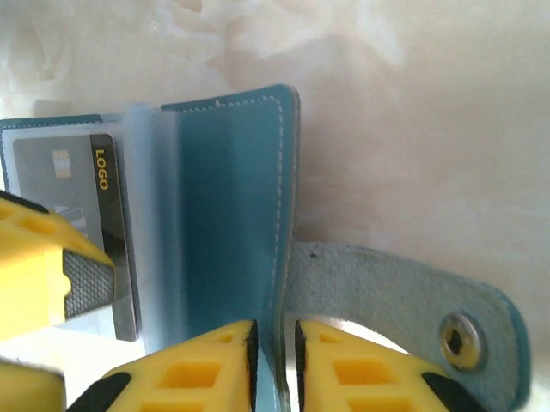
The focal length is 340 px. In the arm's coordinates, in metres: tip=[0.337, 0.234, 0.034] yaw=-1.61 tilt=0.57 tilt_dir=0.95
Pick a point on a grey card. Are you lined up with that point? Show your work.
Grey card: pixel (107, 215)
Spot straight below the gripper: (277, 337)
Offset right in the image ≈ -0.078 m
Offset up in the image ≈ 0.027 m
Image right, in the arm's axes = (cos(yaw), sin(yaw)) = (cos(-1.61), sin(-1.61)) = (-0.039, -0.999)
Image up, in the arm's axes = (-sin(yaw), cos(yaw)) = (0.999, -0.039)
Move = offset right × image right + offset up × image up = -0.078 × (-0.039, -0.999) + 0.027 × (0.999, -0.039) = (0.030, 0.077) m
Target = tip + move = (0.337, 0.234) + (0.030, 0.077) = (0.367, 0.311) m
Length of the move = √(0.030² + 0.077²) = 0.083 m
Lined up (within 0.02 m)? 0.083 ≥ 0.02, so no
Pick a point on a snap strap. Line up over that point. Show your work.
Snap strap: pixel (430, 318)
Spot straight below the gripper: (277, 337)
Offset right in the image ≈ 0.038 m
Offset up in the image ≈ 0.019 m
Image right, in the arm's axes = (cos(yaw), sin(yaw)) = (cos(-1.61), sin(-1.61)) = (-0.039, -0.999)
Image up, in the arm's axes = (-sin(yaw), cos(yaw)) = (0.999, -0.039)
Move = offset right × image right + offset up × image up = 0.038 × (-0.039, -0.999) + 0.019 × (0.999, -0.039) = (0.017, -0.039) m
Target = tip + move = (0.337, 0.234) + (0.017, -0.039) = (0.354, 0.195) m
Length of the move = √(0.017² + (-0.039)²) = 0.043 m
Lined up already (within 0.02 m)? 0.043 ≥ 0.02, so no
